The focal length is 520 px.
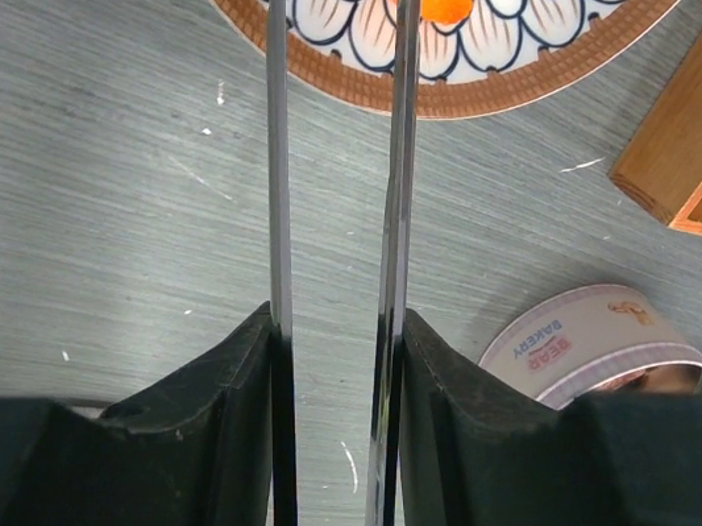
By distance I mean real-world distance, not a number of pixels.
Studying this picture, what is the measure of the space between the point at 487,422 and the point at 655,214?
0.758 ft

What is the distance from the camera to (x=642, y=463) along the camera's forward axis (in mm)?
33

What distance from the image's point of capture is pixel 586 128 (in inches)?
10.17

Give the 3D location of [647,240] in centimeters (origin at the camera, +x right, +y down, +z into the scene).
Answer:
(18.4, -1.4, 32.1)

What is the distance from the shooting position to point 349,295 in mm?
291

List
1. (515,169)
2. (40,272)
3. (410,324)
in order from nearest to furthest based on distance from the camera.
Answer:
(410,324) → (40,272) → (515,169)

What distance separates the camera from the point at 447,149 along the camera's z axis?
24.7 cm

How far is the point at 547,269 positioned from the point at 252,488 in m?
0.259

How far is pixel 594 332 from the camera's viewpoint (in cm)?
30.7

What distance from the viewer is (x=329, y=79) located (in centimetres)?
17.6

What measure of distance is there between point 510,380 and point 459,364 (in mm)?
242

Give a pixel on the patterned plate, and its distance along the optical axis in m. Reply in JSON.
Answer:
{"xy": [316, 49], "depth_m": 0.175}

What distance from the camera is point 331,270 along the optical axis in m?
0.277

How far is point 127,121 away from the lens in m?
0.204

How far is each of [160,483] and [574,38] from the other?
20.6 cm

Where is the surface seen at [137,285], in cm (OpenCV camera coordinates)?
(-10.6, 1.1, 25.4)

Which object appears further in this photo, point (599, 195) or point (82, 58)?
point (599, 195)

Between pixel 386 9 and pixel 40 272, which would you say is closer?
pixel 386 9
